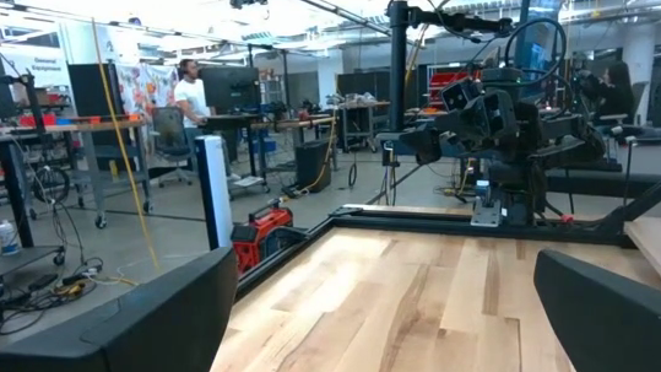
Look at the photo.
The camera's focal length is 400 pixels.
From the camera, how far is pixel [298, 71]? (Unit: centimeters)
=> Approximately 547.8 centimeters.
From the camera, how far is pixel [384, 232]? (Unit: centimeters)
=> Approximately 78.5 centimeters.
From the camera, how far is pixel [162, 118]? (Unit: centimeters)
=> Approximately 460.2 centimeters.
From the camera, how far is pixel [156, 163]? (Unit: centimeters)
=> Approximately 503.2 centimeters.
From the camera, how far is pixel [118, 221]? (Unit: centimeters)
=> Approximately 400.5 centimeters.
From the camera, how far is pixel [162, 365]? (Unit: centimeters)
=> Approximately 7.3 centimeters.
